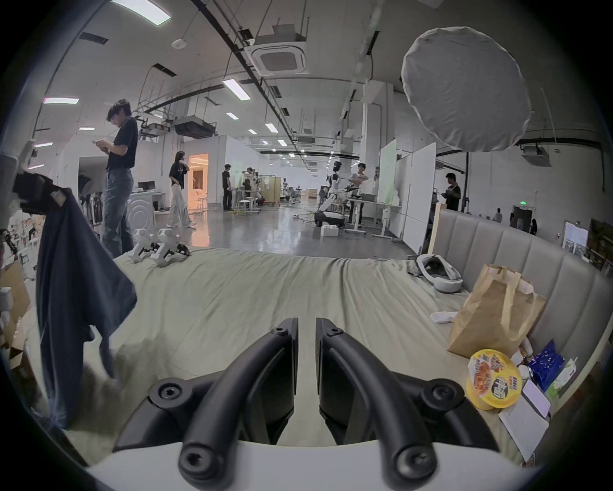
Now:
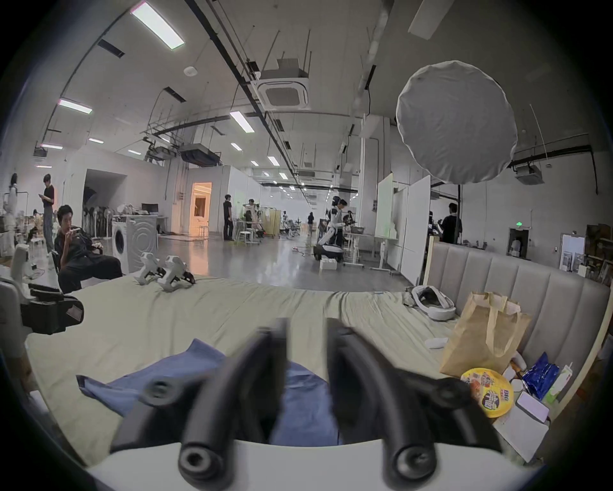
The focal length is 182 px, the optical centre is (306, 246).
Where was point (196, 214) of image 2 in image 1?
[195, 187]
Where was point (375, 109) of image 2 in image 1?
[378, 75]
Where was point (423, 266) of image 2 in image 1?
[427, 235]
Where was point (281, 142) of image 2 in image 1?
[279, 108]
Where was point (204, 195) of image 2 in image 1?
[201, 167]
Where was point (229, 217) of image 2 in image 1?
[228, 187]
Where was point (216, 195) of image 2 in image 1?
[214, 166]
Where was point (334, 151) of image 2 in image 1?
[335, 117]
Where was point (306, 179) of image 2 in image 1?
[306, 145]
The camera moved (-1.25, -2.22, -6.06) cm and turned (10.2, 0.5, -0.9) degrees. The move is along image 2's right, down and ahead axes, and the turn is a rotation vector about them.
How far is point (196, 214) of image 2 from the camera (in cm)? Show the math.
In image 1: (195, 187)
Lens distortion: too large to triangulate
Estimated depth ≈ 686.8 cm
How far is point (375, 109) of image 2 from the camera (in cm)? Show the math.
In image 1: (378, 75)
Lens distortion: too large to triangulate
Estimated depth ≈ 464.7 cm
